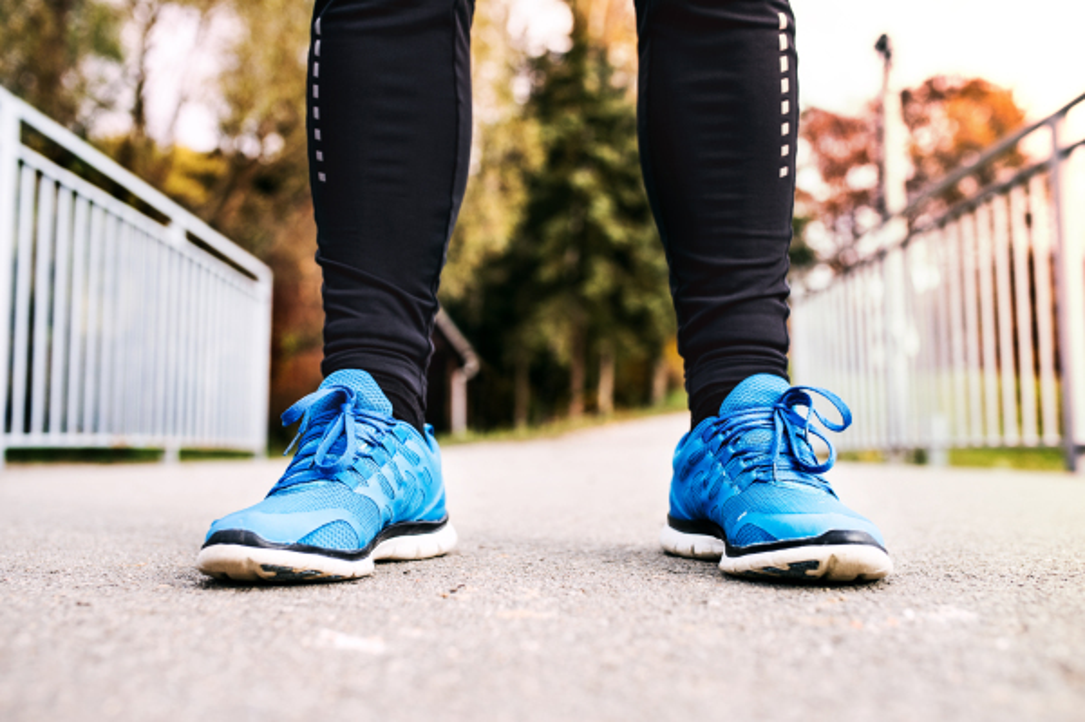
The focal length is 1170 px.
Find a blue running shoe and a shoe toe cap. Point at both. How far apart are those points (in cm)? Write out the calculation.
Blue running shoe: at (339, 494), depth ≈ 94.4 cm
Shoe toe cap: at (284, 525), depth ≈ 88.7 cm
Gap in the image plane ≈ 3.6 cm
Depth gap = 94.4 - 88.7 = 5.7 cm
Distance = sqrt(gap in the image plane^2 + depth gap^2) = sqrt(3.6^2 + 5.7^2) = 6.7 cm
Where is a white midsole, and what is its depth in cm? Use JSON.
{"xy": [315, 561], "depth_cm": 88.2}
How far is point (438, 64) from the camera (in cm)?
109.3
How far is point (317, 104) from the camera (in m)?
1.082
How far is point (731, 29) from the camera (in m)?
1.057
